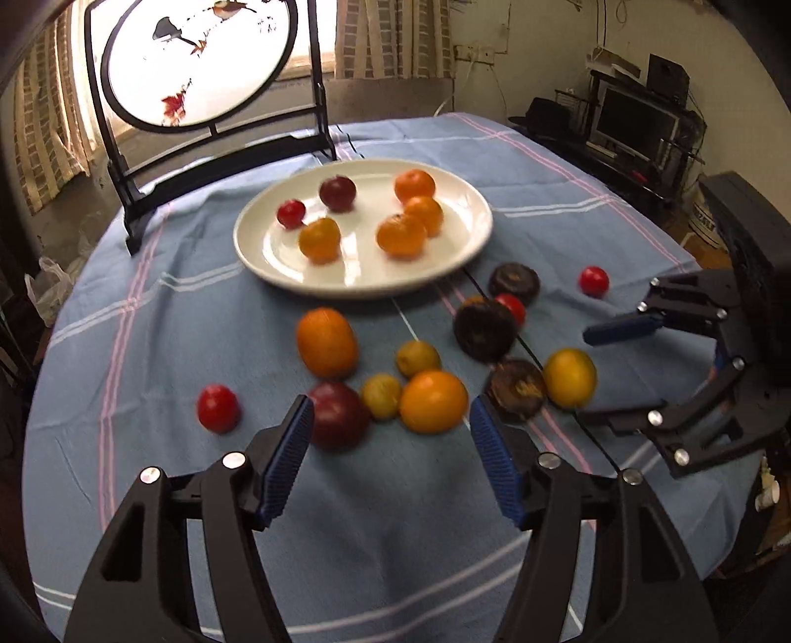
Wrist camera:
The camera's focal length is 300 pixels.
Along the viewing direction, how far away is the red fruit at pixel x=218, y=409 in metres? -> roughly 0.16 m
What's the grasp width for the smaller orange at pixel x=402, y=235 in metres? -> roughly 0.04 m
The orange fruit at pixel x=325, y=336 and the smaller orange at pixel x=402, y=235: which one is nearer to the camera? -> the orange fruit
